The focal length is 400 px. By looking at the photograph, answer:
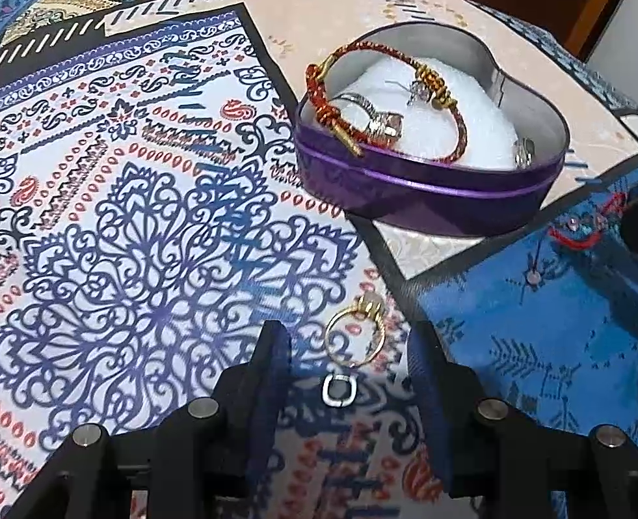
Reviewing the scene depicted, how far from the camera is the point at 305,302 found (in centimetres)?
13.2

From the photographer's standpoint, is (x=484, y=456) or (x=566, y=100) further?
(x=566, y=100)

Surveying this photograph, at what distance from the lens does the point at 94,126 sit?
6.43 inches

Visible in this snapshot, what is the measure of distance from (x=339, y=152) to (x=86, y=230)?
104mm

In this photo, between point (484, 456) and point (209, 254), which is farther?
point (209, 254)

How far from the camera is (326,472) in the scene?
0.344 ft

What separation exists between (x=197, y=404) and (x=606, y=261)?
15.4cm

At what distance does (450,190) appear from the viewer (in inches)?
4.80

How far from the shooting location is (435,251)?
14.0 centimetres

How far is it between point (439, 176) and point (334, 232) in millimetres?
44

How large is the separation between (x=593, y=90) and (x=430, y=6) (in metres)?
0.121

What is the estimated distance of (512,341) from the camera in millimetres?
123

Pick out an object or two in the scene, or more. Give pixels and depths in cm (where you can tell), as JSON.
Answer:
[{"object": "gold ring", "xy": [354, 332]}, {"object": "purple heart-shaped tin", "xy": [433, 198], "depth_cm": 12.7}, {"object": "small silver square link", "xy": [338, 389], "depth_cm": 11.9}]

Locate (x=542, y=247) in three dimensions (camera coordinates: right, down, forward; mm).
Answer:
(85, -4, 136)

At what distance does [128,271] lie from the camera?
0.439 ft

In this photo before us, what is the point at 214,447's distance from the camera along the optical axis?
7.2 cm

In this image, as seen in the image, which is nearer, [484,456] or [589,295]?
[484,456]

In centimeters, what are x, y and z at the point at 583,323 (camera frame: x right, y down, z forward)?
(9.7, 2.6, 12.3)
